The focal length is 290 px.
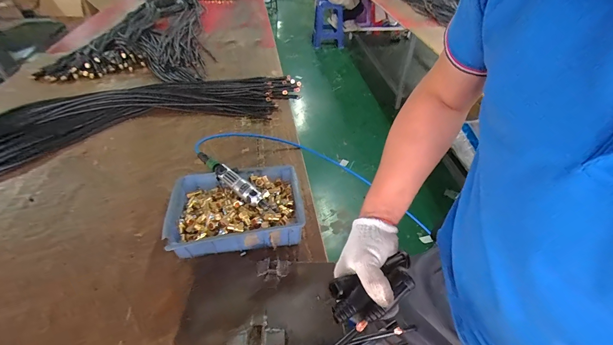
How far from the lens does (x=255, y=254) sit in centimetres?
66.4

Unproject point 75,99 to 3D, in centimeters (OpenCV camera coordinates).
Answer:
(-84.4, -26.6, 106.4)

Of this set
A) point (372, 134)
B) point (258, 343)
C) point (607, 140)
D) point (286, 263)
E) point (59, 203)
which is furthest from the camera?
point (372, 134)

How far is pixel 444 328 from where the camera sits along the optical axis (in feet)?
1.522

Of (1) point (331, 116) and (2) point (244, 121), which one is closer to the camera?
(2) point (244, 121)

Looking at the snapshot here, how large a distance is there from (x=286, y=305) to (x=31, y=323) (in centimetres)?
48.2

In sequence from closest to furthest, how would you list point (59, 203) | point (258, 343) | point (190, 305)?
point (258, 343) < point (190, 305) < point (59, 203)

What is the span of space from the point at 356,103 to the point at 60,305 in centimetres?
253.0

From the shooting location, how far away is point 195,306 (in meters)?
0.563

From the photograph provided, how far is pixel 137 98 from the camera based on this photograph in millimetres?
1133

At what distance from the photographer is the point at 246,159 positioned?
936 mm

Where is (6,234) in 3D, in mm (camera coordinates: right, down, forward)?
(-713, 148, 692)

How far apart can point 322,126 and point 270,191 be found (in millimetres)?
1797

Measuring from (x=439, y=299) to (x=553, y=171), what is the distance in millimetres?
371

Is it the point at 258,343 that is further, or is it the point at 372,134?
the point at 372,134

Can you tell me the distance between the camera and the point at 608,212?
0.180 meters

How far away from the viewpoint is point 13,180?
2.748 feet

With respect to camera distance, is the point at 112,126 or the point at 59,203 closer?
the point at 59,203

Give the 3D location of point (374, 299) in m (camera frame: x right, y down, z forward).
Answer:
(0.087, 0.161, 0.368)

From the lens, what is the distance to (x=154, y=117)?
1.093 metres

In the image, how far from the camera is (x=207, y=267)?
2.111 ft

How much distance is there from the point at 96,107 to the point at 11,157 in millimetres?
294

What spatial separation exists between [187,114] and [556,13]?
1.106 metres
